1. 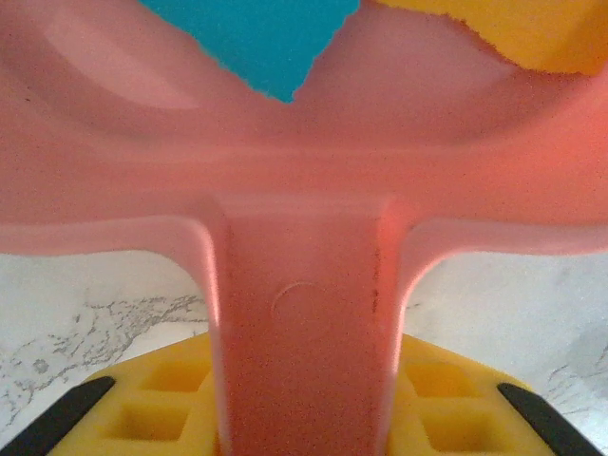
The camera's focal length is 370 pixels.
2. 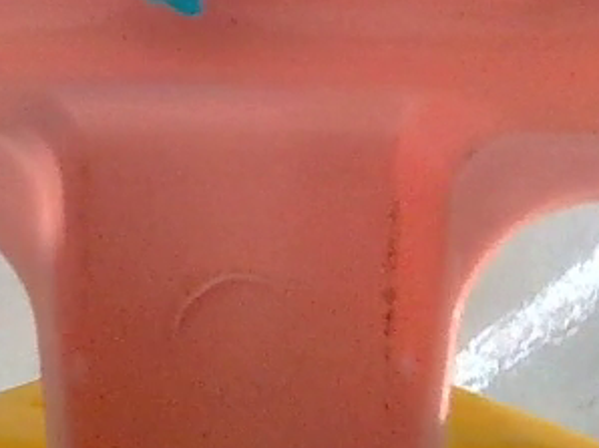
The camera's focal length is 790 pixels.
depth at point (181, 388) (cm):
5.5
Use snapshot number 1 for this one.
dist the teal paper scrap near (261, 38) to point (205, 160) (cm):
2.3
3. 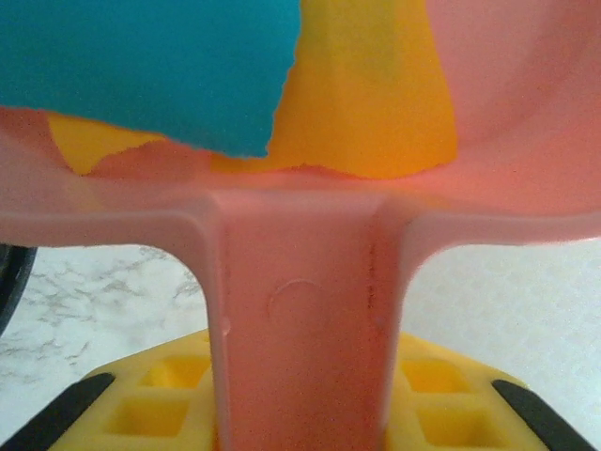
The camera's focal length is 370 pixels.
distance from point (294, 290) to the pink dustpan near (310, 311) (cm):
0.4
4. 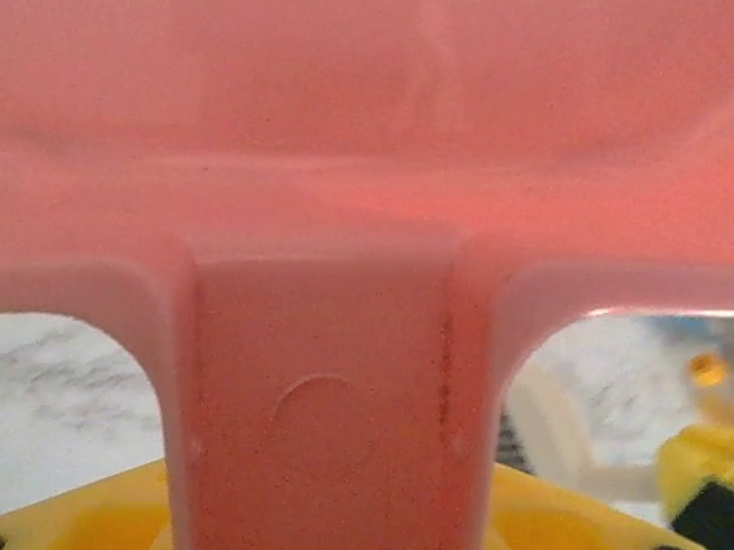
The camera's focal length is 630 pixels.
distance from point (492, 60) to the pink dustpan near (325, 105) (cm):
2.0
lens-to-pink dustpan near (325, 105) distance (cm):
7.1
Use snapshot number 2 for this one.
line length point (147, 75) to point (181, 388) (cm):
2.2
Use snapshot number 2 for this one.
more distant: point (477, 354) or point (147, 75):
point (477, 354)
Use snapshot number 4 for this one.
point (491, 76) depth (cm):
7.3
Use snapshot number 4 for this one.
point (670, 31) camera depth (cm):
7.3
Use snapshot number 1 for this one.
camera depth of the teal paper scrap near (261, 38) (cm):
6.4
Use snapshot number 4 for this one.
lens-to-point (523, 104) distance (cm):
7.4
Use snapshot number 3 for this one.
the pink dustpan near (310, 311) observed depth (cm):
5.5
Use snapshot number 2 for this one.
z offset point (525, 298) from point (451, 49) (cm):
10.4
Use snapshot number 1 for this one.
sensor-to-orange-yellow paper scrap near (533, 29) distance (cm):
6.3
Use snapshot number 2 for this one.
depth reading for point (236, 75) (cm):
5.6
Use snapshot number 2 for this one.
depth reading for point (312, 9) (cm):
6.6
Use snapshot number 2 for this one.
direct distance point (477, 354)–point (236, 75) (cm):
12.8
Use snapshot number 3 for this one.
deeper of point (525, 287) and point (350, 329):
point (525, 287)
